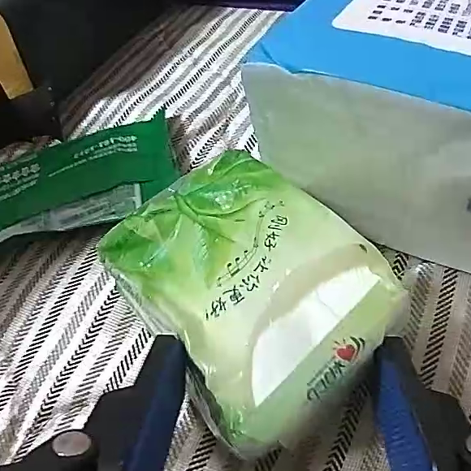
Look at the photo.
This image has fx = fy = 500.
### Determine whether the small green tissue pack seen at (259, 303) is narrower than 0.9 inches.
No

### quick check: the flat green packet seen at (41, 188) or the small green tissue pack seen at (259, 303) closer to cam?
The small green tissue pack

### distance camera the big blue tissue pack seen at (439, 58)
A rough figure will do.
11 centimeters

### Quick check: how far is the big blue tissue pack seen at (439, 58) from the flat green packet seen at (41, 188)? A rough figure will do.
15 centimeters

